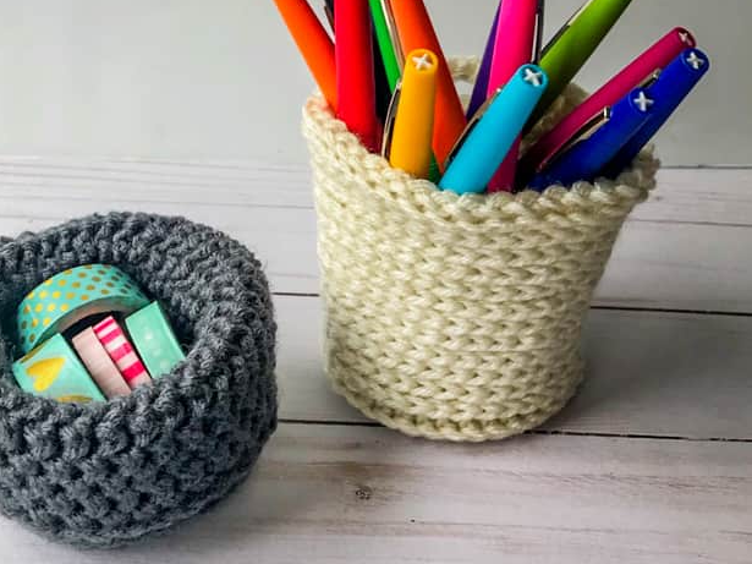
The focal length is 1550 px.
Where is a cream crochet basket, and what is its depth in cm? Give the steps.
Location: (457, 286)
Opposite edges: (318, 231), (578, 334)
Size in pixels = sqrt((578 - 318)^2 + (334 - 231)^2) = 280 px
True size ≈ 9.0 cm
Depth = focal length * true size / size in pixels = 1550 * 9.0 / 280 = 49.8 cm
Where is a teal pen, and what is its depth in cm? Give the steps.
Location: (494, 132)
Opposite edges: (453, 191), (538, 67)
Size in pixels = sqrt((538 - 453)^2 + (191 - 67)^2) = 150 px
True size ≈ 4.3 cm
Depth = focal length * true size / size in pixels = 1550 * 4.3 / 150 = 44.4 cm
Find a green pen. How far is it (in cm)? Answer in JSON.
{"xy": [582, 37], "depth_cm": 48.4}
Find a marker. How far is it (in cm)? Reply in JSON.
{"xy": [515, 31], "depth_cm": 46.9}
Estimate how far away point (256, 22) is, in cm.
66.5
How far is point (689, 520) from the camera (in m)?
0.503
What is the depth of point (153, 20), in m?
0.662
